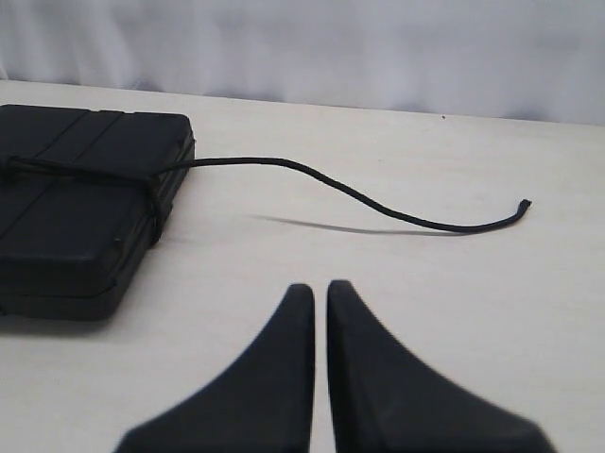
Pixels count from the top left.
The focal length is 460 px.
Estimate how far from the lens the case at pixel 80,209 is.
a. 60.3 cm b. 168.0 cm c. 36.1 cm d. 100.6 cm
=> c
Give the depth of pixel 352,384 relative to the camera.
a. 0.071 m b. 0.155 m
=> a
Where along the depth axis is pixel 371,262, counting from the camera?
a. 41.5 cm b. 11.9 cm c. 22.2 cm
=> a
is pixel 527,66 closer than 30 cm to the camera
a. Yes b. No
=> b
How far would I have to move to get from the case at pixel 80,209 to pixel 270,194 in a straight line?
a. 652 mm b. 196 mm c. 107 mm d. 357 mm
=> b
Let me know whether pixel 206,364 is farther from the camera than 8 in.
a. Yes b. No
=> a
